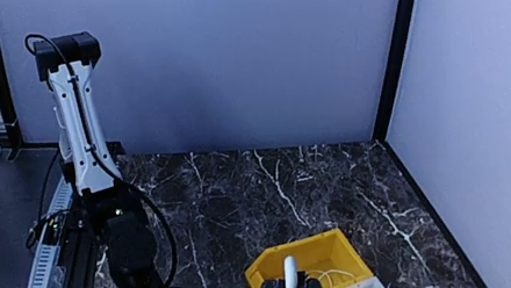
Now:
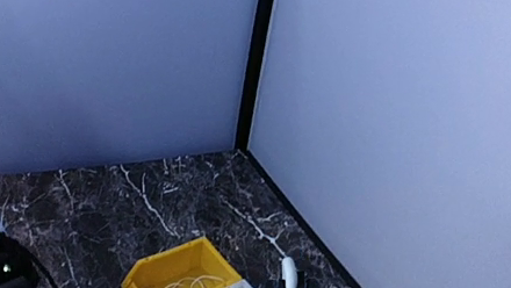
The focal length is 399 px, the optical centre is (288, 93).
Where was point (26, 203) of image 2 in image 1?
[153, 184]
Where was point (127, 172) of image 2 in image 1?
[260, 158]
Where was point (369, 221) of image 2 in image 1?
out of view
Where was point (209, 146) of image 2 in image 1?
[347, 136]
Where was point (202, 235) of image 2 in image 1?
[335, 226]
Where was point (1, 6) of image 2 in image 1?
out of view
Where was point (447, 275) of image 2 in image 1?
out of view
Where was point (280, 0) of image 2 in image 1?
out of view
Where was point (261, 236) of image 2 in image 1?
[396, 232]
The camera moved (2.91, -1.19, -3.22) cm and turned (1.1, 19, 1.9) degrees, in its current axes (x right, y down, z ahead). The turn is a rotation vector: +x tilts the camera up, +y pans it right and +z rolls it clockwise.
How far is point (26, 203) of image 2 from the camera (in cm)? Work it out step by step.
Match in image 1: (153, 184)
Lens distortion: too large to triangulate
Depth ≈ 73.8 cm
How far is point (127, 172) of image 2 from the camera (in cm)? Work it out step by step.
Match in image 1: (260, 158)
Lens distortion: too large to triangulate
Depth ≈ 93.7 cm
